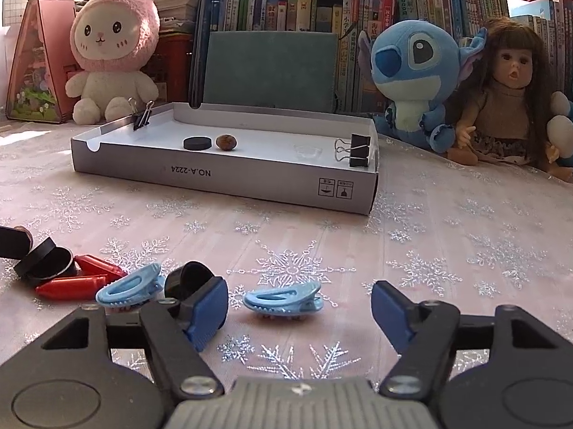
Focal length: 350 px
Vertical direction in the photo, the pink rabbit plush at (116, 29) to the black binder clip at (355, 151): down.
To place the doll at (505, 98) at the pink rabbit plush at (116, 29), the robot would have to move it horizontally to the left in the image.
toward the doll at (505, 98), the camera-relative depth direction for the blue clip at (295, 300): farther
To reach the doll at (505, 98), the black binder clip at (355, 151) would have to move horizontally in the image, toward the right.
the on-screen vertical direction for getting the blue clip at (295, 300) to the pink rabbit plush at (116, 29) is up
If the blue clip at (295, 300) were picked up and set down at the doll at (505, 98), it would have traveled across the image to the right.
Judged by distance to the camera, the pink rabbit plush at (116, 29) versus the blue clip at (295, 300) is farther.
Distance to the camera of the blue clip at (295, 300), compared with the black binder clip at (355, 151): closer.
